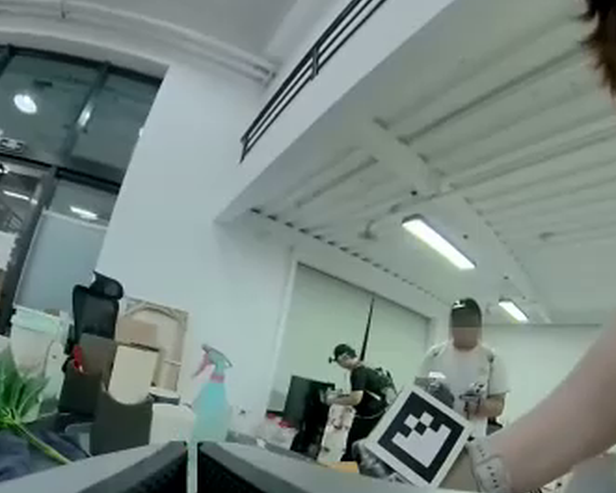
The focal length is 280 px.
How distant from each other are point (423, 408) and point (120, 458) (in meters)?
0.217

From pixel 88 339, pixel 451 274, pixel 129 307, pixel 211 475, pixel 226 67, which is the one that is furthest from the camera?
pixel 451 274

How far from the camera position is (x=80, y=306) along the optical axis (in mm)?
1381

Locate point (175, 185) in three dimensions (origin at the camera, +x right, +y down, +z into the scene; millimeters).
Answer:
(-1492, -785, 3101)

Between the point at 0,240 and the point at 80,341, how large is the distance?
3.326m

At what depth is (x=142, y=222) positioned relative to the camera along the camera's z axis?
2.770 m

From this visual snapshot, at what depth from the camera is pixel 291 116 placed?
2.340 m

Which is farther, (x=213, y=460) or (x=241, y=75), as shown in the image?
(x=241, y=75)

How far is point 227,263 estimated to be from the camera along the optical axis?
3.258 metres

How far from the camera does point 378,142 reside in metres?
2.185

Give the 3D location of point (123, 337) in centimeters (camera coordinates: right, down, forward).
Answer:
(-180.8, 89.1, 229.0)

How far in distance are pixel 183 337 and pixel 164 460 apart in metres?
3.044

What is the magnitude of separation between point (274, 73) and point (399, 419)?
455.5 cm

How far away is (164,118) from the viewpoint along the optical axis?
3223 mm

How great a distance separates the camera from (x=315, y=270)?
4067 mm

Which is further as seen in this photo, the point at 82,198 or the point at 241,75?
the point at 241,75

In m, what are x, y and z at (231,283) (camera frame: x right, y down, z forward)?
(-0.875, 0.426, 3.225)

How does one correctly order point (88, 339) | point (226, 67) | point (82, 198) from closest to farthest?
point (88, 339) < point (82, 198) < point (226, 67)

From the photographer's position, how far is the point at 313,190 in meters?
3.104

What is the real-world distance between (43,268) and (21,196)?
3.294 feet

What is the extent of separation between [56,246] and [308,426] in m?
3.777

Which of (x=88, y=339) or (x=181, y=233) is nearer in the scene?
(x=88, y=339)

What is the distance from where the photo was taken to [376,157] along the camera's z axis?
7.419 feet
